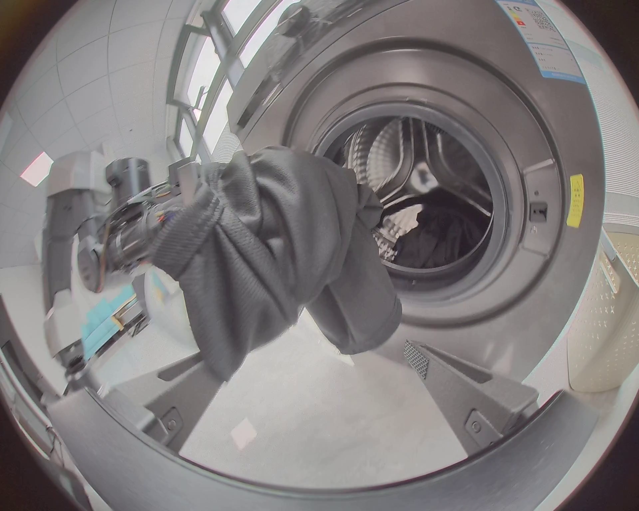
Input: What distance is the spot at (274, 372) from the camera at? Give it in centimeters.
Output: approx. 58.8 centimeters
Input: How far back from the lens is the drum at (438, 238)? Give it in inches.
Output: approx. 12.8 inches
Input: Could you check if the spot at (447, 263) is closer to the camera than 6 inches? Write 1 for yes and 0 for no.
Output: 0
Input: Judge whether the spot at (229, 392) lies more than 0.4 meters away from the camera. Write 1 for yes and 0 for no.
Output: 1
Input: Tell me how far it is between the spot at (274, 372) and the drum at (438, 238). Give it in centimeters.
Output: approx. 71.1 centimeters
